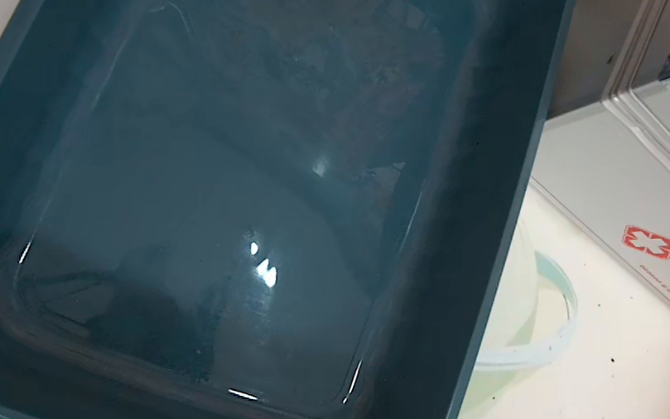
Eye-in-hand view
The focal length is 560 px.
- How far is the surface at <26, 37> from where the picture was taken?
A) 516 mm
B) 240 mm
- B) 240 mm
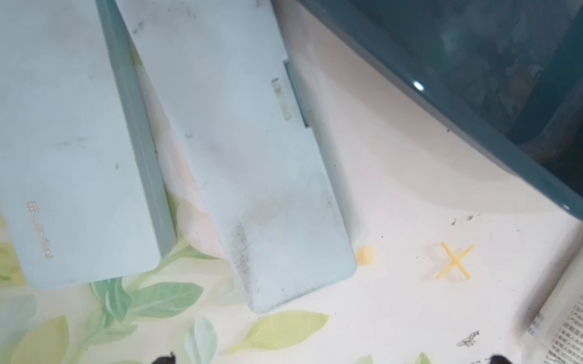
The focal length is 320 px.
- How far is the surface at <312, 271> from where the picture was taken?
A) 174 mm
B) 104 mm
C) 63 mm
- A) 174 mm
